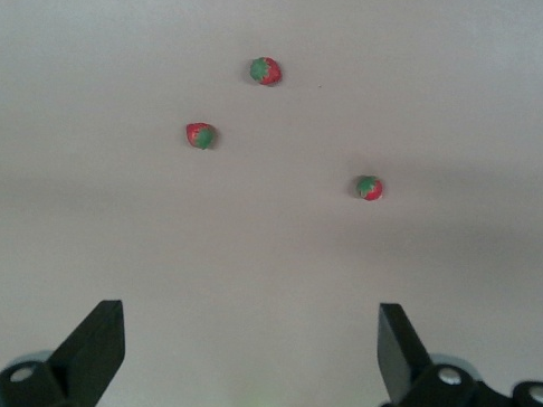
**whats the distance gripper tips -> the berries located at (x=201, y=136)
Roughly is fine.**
approx 15 inches

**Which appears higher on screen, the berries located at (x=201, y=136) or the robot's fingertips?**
the berries located at (x=201, y=136)

